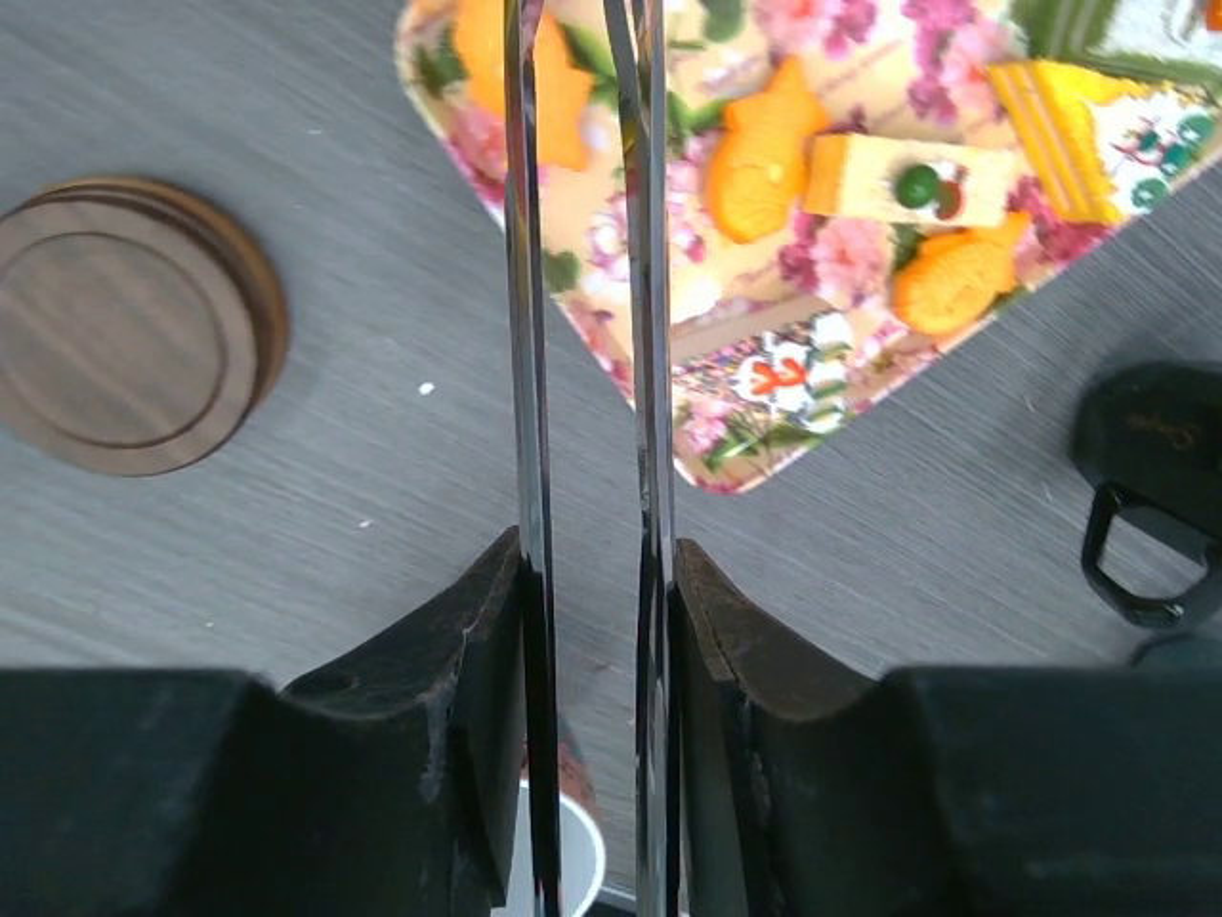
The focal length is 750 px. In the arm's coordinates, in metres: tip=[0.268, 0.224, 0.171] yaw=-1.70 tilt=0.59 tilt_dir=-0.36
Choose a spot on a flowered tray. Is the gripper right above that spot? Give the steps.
Flowered tray: at (791, 344)
Where the gripper would land: (546, 388)
Gap right in the image ≈ 0.086 m
Gap up in the image ≈ 0.021 m
Image right, in the arm's axes = (cos(yaw), sin(yaw)) = (cos(-1.70), sin(-1.70)) = (-0.129, -0.992)
Image up, in the arm's axes = (-sin(yaw), cos(yaw)) = (0.992, -0.129)
Move = gap right · image right + gap up · image up = 0.086 · (-0.129, -0.992) + 0.021 · (0.992, -0.129) = (0.010, -0.088) m
Goal = tip + move = (0.268, 0.224) + (0.010, -0.088) = (0.278, 0.136) m
Length of the move = √(0.010² + (-0.088)²) = 0.089 m
Lined up (within 0.02 m)? 0.089 ≥ 0.02, so no
